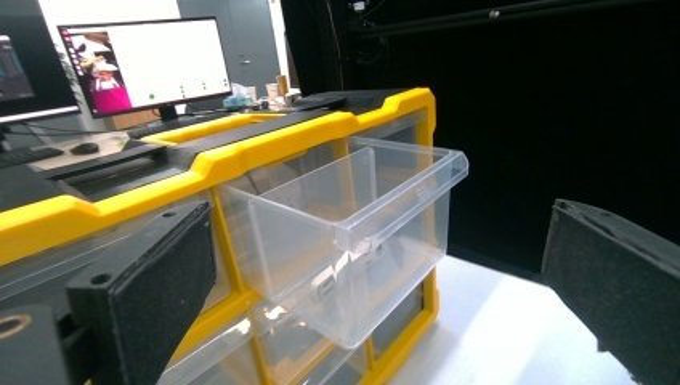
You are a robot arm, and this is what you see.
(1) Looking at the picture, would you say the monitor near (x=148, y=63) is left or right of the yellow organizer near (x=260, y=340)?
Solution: left
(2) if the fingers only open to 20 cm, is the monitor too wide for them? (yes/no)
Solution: yes
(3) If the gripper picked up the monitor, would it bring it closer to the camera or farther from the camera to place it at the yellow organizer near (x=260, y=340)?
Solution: closer
